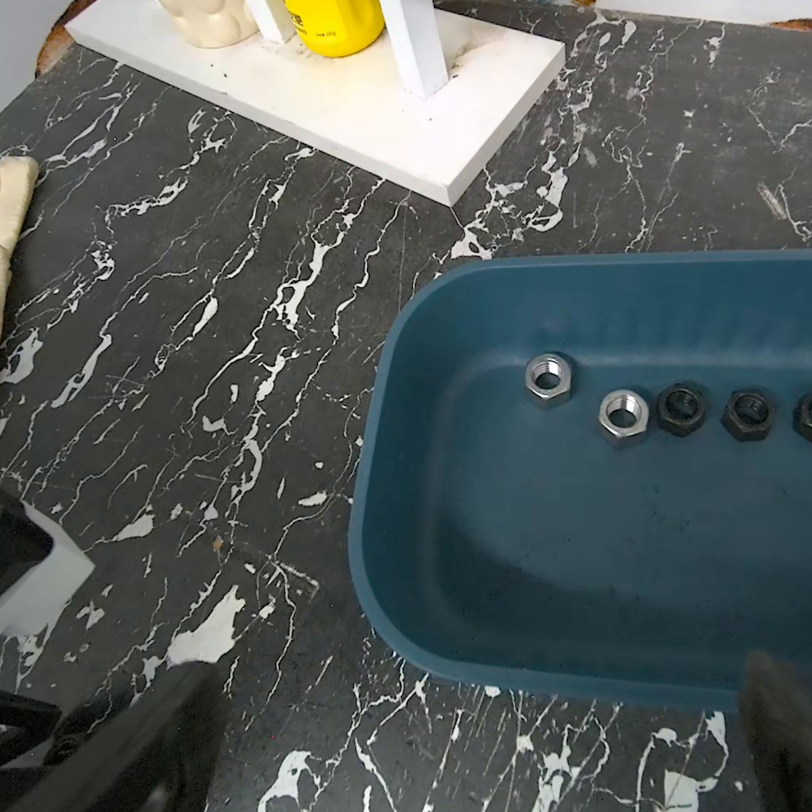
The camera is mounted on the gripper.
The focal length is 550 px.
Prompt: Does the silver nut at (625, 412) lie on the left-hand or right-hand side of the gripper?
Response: right

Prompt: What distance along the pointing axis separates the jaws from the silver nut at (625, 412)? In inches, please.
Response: about 7.1 in

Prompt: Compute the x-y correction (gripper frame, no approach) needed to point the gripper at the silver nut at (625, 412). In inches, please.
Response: right by 2.7 in and down by 2.1 in

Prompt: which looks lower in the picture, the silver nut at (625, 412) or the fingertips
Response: the fingertips

